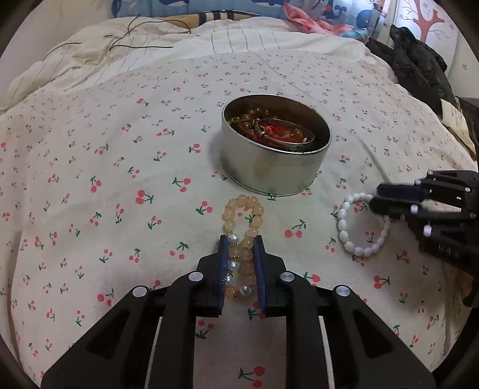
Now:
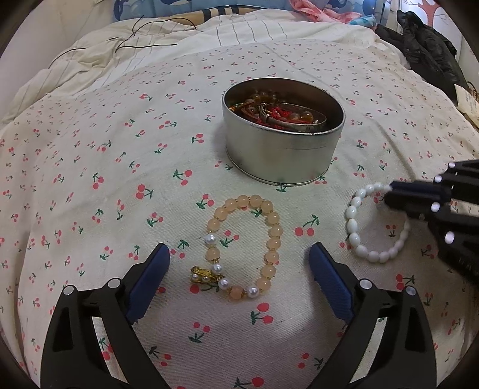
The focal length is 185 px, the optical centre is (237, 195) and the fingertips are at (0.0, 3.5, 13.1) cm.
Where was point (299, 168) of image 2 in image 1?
[288, 181]
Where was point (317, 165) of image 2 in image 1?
[304, 179]
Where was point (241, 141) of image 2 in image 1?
[237, 154]
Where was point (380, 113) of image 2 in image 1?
[364, 129]
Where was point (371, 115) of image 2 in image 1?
[355, 132]
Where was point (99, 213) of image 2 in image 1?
[97, 216]
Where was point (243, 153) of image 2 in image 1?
[238, 165]
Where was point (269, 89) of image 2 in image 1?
[263, 105]
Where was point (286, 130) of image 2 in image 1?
[279, 148]
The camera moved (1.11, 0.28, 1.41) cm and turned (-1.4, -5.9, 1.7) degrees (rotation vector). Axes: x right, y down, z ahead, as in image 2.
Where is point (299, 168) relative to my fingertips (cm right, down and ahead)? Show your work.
In image 1: (288, 181)
Lens distortion: too large to triangulate
Depth by eye ≈ 12.2 cm
Right of the camera = (x − centre x) × depth ÷ focal length = (299 − 237) × 12.2 ÷ 185 = 4.1 cm
Down from the camera = (y − centre y) × depth ÷ focal length = (168 − 195) × 12.2 ÷ 185 = -1.8 cm
From the fingertips = (right, down, depth) − fingertips = (4.1, -1.8, 12.2) − (0.0, 3.5, 13.1) = (4.1, -5.3, -0.9) cm
Would the fingertips close on that exact spot? no
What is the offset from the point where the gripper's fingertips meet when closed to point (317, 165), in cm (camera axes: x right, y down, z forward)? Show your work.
In image 1: (304, 179)
Lens distortion: small
Corrected for the turn = (304, 179) rotated by (1.4, 5.9, -1.7) degrees = (326, 171)
Parallax in x = 326 − 317 = 9 px, too small to triangulate
Depth by eye ≈ 12.4 cm
Right of the camera ≈ 5.7 cm
Down from the camera ≈ -2.1 cm
From the fingertips = (right, down, depth) − fingertips = (5.7, -2.1, 12.4) − (0.0, 3.5, 13.1) = (5.7, -5.6, -0.7) cm
Would the fingertips close on that exact spot? no
